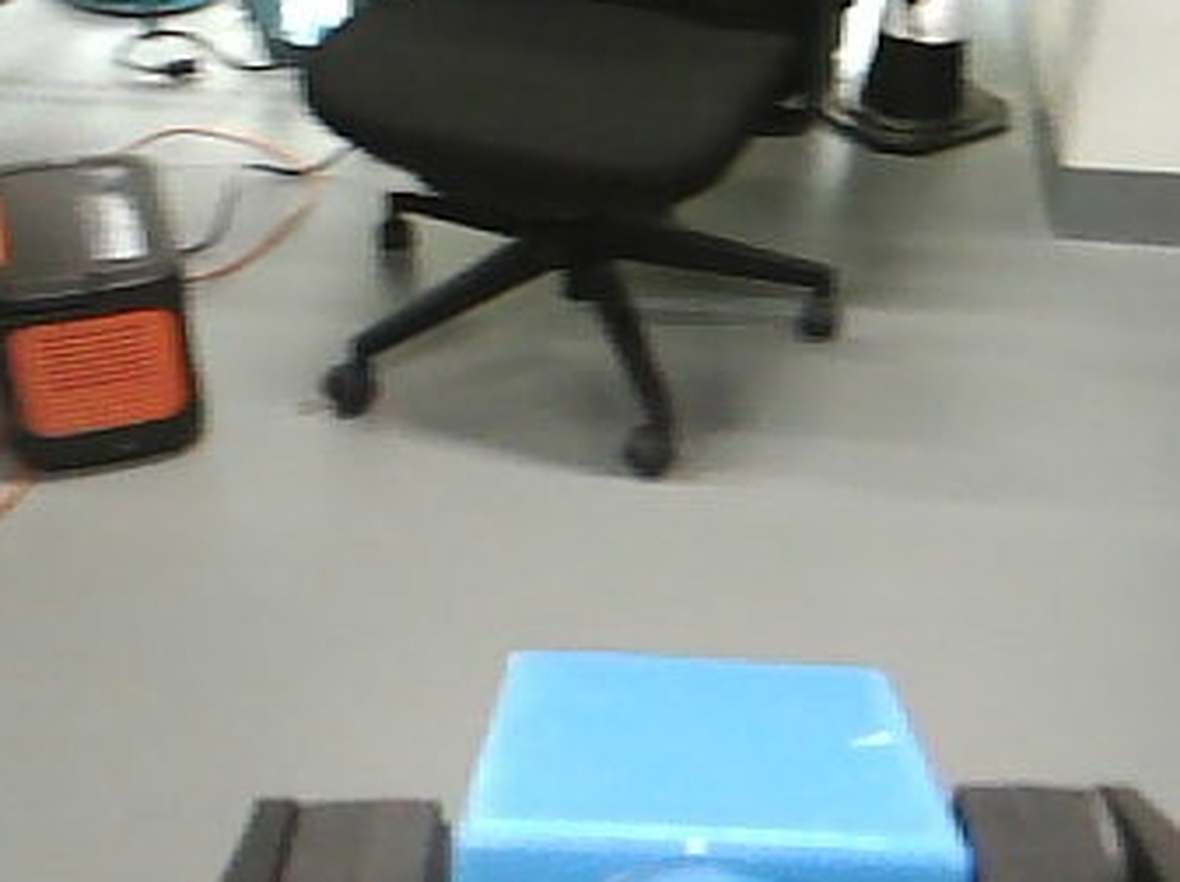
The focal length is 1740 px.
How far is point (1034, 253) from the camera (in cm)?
241.9
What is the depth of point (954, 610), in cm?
181.3
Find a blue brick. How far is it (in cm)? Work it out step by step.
Pixel: (698, 806)
Endpoints: (455, 857), (966, 868)
Apparent size = sqrt((966 - 455)^2 + (868 - 857)^2) = 511 px
Physical size ≈ 3.0 cm
Distance from the camera = focal length * physical size / apparent size = 1740 * 3.0 / 511 = 10.2 cm
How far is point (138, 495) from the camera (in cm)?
191.4
